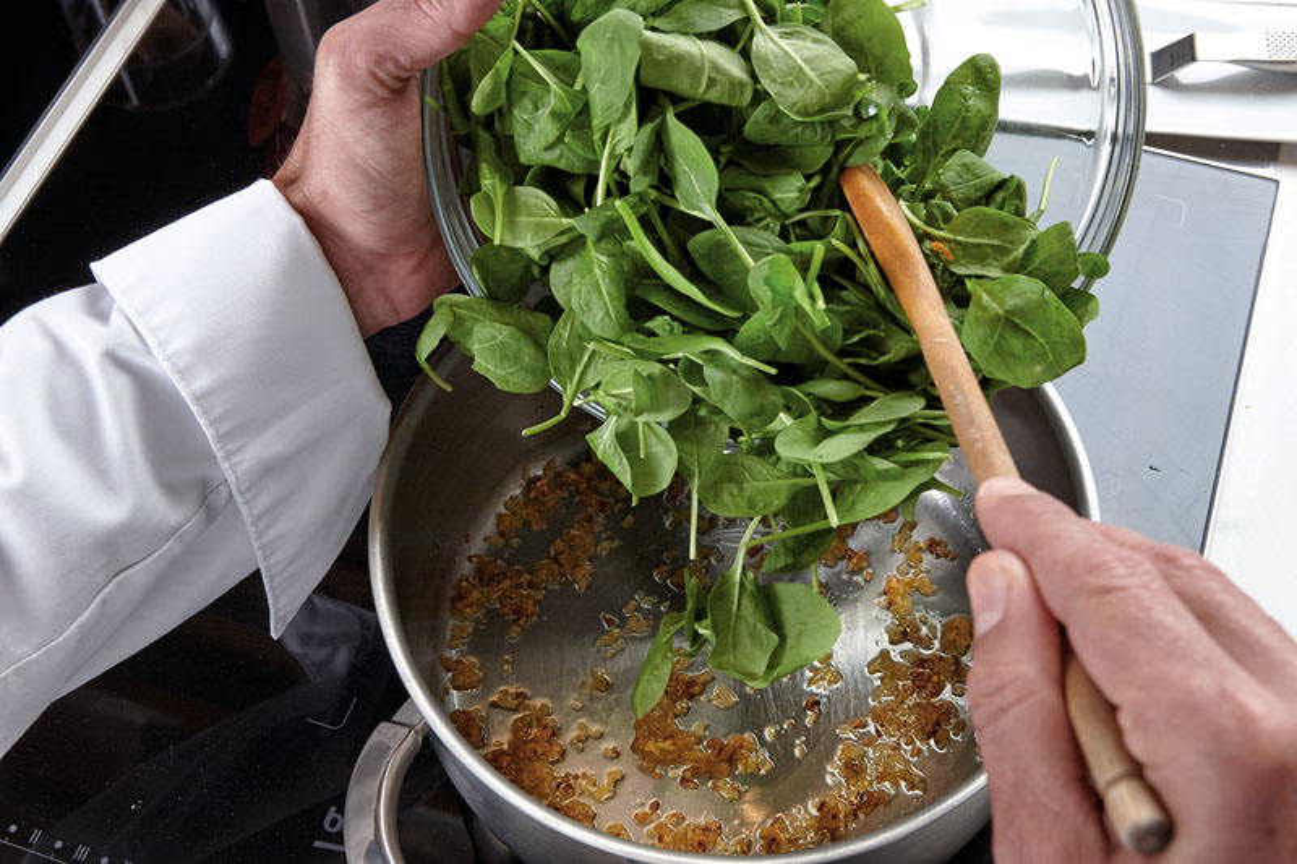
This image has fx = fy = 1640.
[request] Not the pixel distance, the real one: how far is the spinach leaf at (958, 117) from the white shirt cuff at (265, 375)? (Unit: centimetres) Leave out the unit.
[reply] 24.9
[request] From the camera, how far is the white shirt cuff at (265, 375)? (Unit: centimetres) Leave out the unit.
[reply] 56.4
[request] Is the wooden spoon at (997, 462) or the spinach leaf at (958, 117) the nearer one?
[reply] wooden spoon
